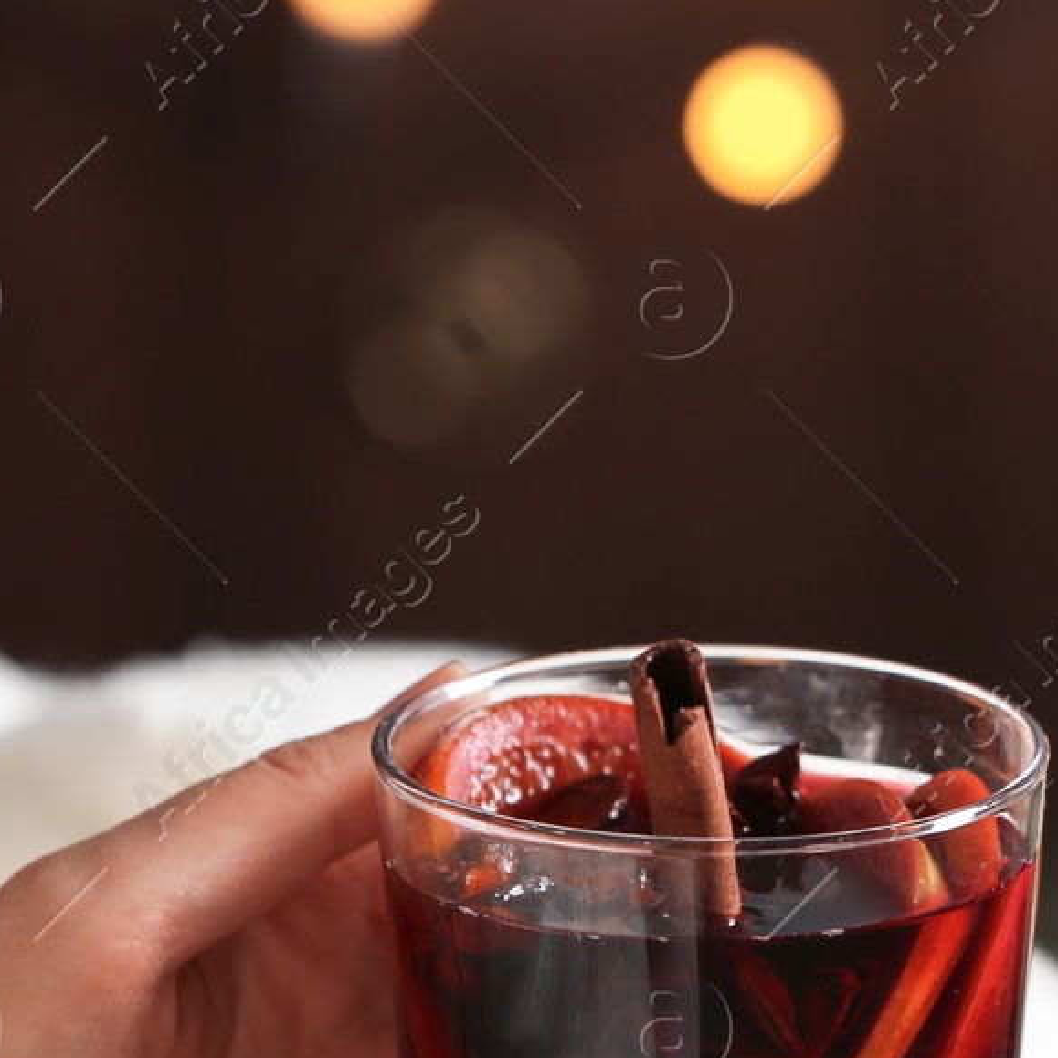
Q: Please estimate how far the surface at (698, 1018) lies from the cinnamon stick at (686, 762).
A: 3.1 cm
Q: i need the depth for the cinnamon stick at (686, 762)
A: 44.6 cm
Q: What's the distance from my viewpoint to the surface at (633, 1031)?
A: 44.1 cm
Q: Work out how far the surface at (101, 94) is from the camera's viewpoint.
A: 99.4 cm
